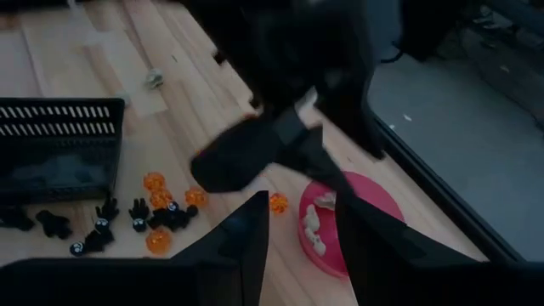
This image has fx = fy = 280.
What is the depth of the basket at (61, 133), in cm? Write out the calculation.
Real span ≈ 11.0 cm
Opposite edges: (62, 99), (62, 201)
Apparent span = 201 - 99 = 102 px
Distance from the camera = focal length × real span / apparent span = 280 × 11.0 / 102 = 30.2 cm
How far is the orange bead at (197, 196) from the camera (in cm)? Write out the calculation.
Real span ≈ 2.3 cm
Opposite edges: (185, 196), (206, 196)
Apparent span = 206 - 185 = 21 px
Distance from the camera = focal length × real span / apparent span = 280 × 2.3 / 21 = 30.7 cm
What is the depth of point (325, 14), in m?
0.134
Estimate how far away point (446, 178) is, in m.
1.557
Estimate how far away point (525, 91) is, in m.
2.233
